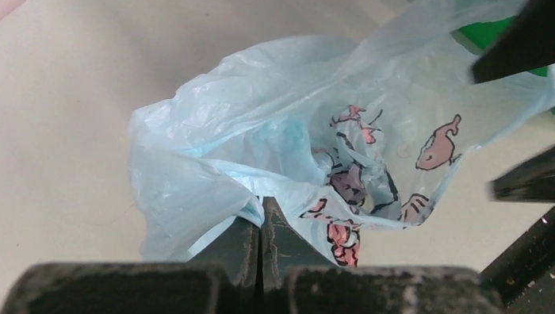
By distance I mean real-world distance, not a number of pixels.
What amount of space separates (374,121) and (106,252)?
1.131 ft

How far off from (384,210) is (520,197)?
16.1 cm

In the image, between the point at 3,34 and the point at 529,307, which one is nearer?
the point at 529,307

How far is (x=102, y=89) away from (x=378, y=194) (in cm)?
38.5

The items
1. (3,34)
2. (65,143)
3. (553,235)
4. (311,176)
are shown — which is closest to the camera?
(311,176)

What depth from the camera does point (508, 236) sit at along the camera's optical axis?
34.9cm

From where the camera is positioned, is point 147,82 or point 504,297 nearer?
point 504,297

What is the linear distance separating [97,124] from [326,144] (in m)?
0.305

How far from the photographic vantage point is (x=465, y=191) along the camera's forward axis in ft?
1.199

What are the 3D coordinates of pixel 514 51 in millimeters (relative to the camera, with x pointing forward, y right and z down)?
(208, 142, -63)

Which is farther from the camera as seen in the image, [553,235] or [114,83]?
[114,83]

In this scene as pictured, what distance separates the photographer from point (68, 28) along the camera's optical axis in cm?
50.0

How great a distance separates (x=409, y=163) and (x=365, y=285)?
337 mm

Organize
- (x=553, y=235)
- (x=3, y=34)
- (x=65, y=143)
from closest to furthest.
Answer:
1. (x=553, y=235)
2. (x=65, y=143)
3. (x=3, y=34)

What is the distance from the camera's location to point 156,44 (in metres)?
0.470

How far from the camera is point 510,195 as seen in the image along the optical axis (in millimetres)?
166

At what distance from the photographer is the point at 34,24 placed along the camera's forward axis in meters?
0.512

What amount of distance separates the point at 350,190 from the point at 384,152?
0.199 feet

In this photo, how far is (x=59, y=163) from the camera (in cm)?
43.8

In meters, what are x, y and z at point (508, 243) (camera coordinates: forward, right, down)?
(0.348, 0.233, 0.087)

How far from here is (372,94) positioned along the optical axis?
389mm

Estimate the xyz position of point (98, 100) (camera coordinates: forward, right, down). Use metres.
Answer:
(0.457, -0.245, -0.077)

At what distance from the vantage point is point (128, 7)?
19.53 inches
